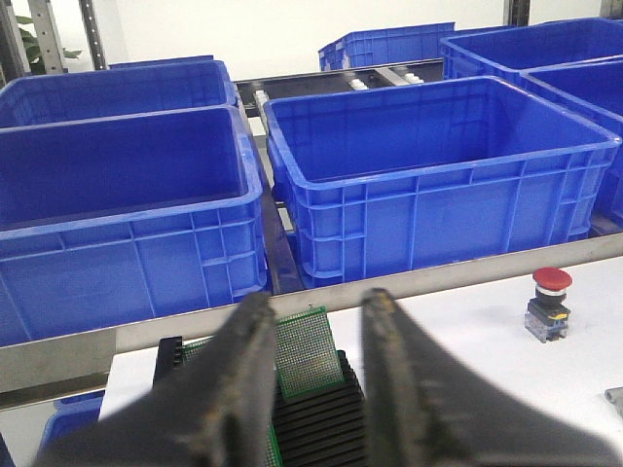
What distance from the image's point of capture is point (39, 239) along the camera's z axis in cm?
49.3

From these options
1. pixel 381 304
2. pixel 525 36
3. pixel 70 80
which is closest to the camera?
pixel 381 304

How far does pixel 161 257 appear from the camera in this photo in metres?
0.539

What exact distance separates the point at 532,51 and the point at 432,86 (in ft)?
1.710

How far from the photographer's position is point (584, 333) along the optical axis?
544mm

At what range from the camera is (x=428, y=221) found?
23.73 inches

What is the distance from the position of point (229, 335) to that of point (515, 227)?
0.617m

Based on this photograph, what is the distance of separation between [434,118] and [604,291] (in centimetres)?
40.4

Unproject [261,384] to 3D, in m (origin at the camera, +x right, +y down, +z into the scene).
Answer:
(-0.010, 0.034, 0.095)

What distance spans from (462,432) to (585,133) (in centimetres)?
71.1

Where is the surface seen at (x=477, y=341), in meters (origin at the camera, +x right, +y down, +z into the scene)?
(0.187, 0.147, 0.544)

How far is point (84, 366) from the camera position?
58.0 cm

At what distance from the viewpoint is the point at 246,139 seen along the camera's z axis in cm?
66.2

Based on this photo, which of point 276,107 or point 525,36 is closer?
point 276,107

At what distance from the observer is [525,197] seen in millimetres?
617

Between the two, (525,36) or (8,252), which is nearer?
(8,252)

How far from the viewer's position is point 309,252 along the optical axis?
607 millimetres

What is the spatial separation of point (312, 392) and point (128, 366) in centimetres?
23.7

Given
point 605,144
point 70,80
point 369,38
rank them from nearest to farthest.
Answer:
point 605,144
point 70,80
point 369,38

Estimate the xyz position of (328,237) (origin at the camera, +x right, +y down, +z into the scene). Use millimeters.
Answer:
(20, 32, 581)

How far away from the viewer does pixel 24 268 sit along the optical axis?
0.506 metres

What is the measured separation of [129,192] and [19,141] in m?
0.174

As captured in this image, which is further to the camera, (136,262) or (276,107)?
(276,107)
